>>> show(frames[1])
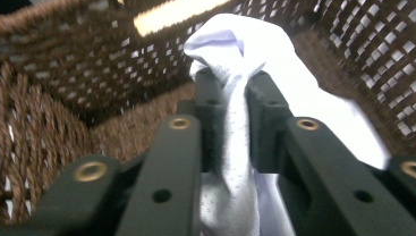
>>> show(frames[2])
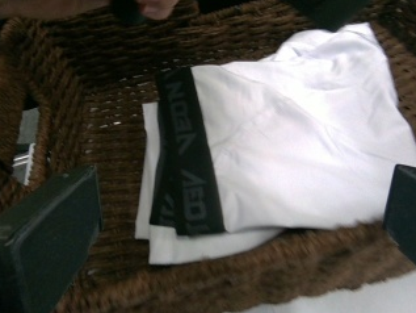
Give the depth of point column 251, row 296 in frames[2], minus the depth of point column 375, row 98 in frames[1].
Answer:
-6 centimeters.
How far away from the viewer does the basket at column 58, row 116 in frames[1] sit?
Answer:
19 centimeters.
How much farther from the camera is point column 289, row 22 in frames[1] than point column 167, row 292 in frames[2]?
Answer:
13 centimeters.
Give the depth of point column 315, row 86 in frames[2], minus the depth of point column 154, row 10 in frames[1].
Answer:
10 centimeters.
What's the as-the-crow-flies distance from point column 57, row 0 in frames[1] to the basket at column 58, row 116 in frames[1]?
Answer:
9 centimeters.
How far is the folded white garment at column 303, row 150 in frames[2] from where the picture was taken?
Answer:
24 centimeters.
